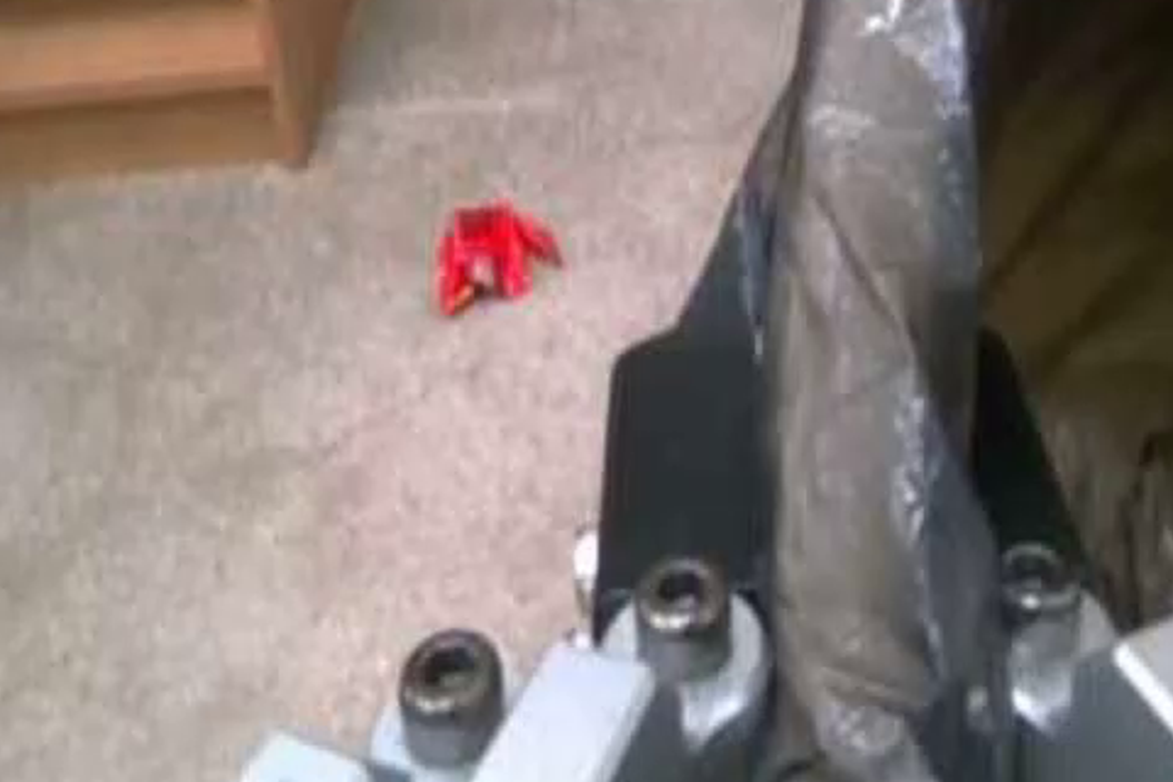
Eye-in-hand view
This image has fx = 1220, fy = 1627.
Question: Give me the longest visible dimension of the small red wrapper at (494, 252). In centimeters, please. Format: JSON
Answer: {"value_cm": 8.5}

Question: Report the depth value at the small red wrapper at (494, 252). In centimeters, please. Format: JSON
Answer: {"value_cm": 83.9}

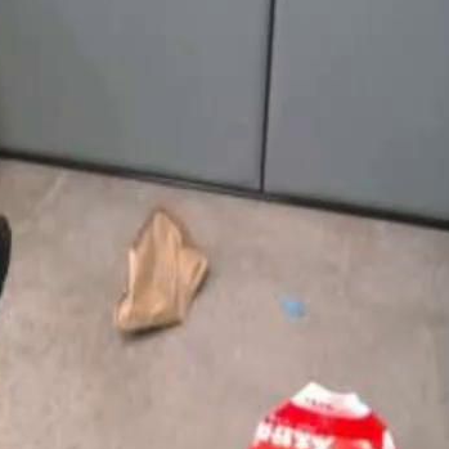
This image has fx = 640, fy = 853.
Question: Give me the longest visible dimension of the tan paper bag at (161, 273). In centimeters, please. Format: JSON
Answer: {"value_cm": 17.2}

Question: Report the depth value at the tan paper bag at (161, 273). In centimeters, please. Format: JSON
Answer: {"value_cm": 93.1}

